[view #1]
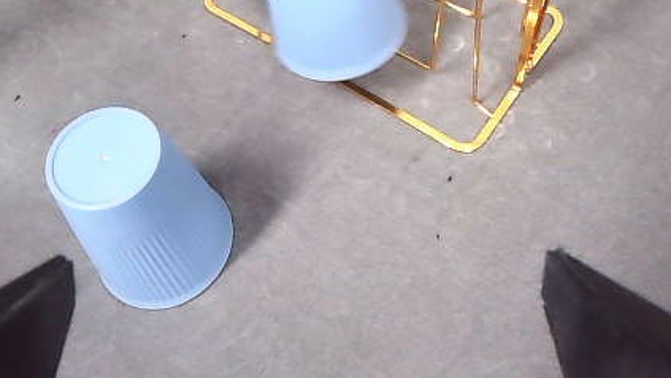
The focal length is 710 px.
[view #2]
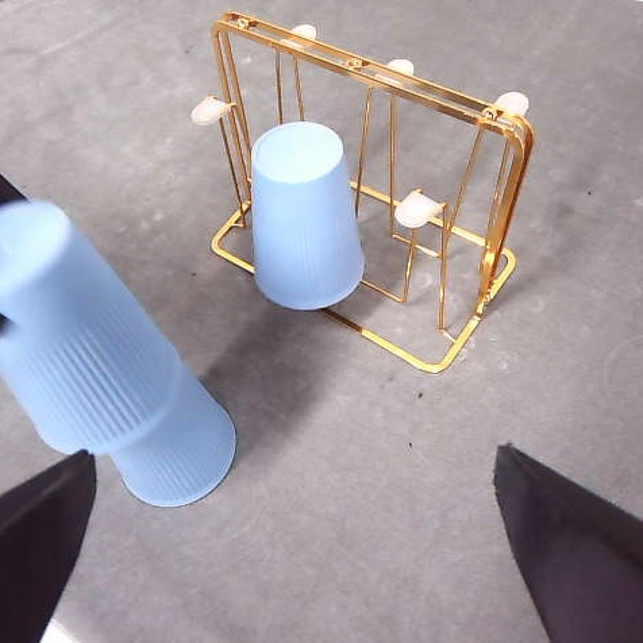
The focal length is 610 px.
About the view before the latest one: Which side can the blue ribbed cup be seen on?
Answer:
left
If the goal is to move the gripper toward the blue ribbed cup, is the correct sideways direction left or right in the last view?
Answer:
left
